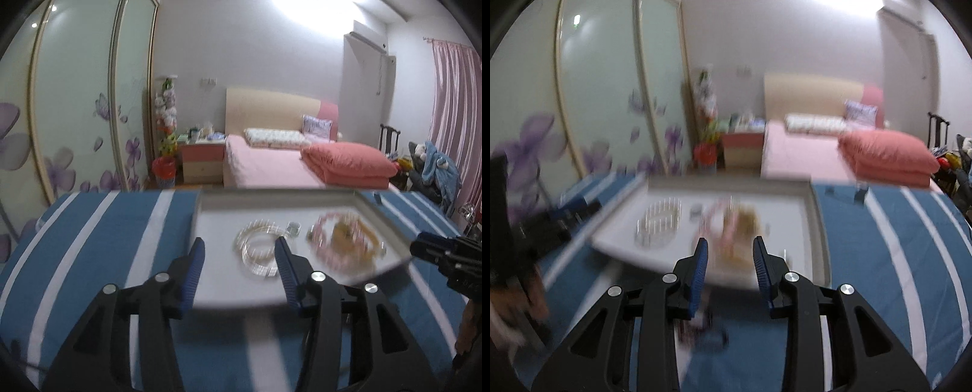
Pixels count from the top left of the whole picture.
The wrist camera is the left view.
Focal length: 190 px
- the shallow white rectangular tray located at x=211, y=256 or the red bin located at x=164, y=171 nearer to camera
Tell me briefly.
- That's the shallow white rectangular tray.
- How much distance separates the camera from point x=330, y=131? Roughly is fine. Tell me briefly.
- The depth is 212 centimeters.
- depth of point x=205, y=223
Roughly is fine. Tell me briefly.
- 28 centimeters from the camera.
